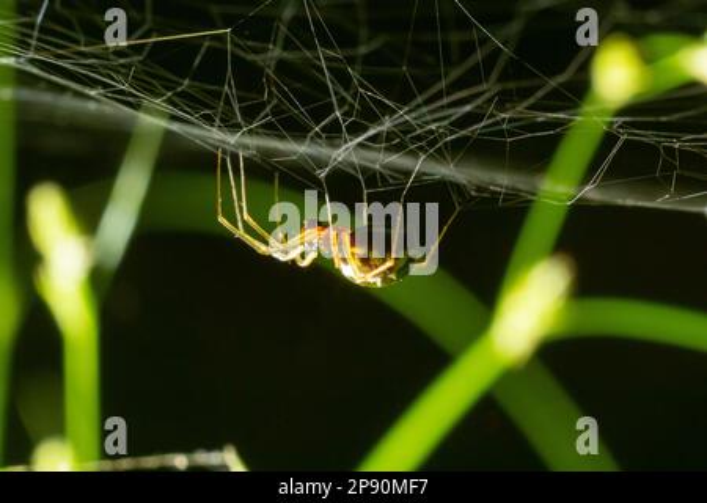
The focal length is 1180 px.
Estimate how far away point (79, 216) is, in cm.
7.4
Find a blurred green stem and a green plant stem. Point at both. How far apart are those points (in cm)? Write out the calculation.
Blurred green stem: pixel (71, 313), depth: about 7.3 cm
Green plant stem: pixel (406, 296), depth: about 7.2 cm
Offset across the image: about 2.1 cm
Depth offset = 7.3 - 7.2 = 0.1 cm
Straight-line distance = sqrt(offset across the image^2 + depth offset^2) = sqrt(2.1^2 + 0.1^2) = 2.1 cm
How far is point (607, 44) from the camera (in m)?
0.069
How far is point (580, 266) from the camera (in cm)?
7.1
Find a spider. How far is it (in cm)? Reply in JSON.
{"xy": [311, 241], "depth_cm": 6.2}
